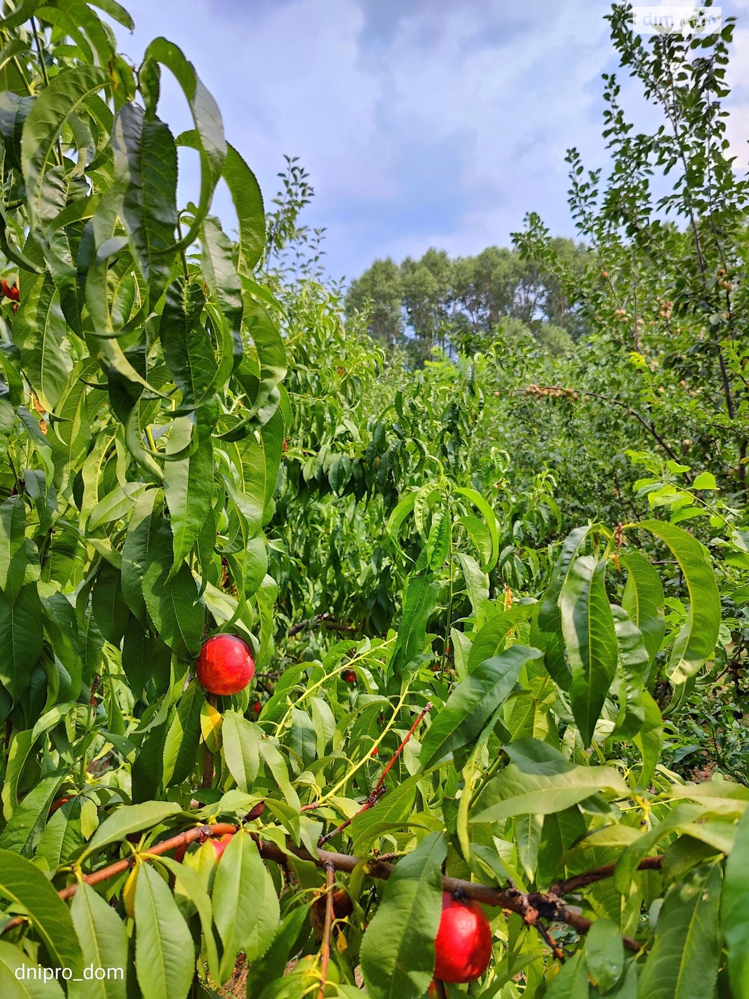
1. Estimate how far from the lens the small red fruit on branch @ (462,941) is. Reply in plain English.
The small red fruit on branch @ (462,941) is at a depth of 523 mm.
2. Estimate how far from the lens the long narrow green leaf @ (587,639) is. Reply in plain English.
The long narrow green leaf @ (587,639) is at a depth of 515 mm.
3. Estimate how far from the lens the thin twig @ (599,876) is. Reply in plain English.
The thin twig @ (599,876) is at a depth of 500 mm.
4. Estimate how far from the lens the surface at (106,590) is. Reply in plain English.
The surface at (106,590) is at a depth of 700 mm.
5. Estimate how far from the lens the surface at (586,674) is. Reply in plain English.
The surface at (586,674) is at a depth of 514 mm.
